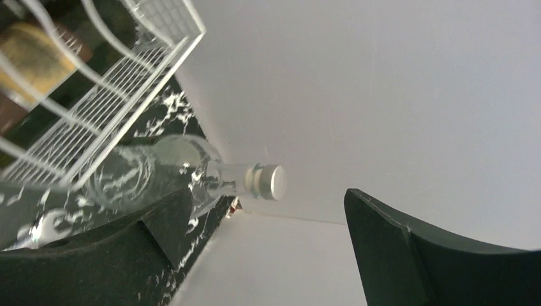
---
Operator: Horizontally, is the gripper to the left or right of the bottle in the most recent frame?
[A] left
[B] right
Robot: B
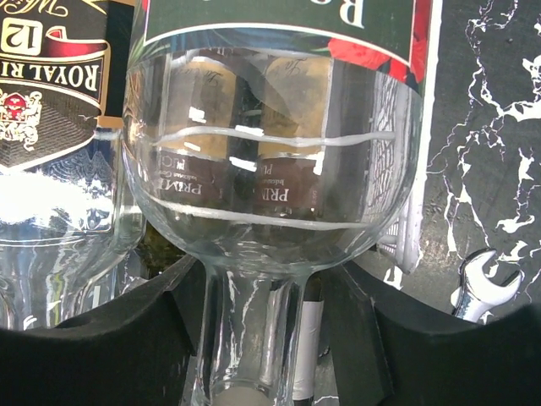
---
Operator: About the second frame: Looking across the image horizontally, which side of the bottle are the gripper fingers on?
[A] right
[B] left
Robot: A
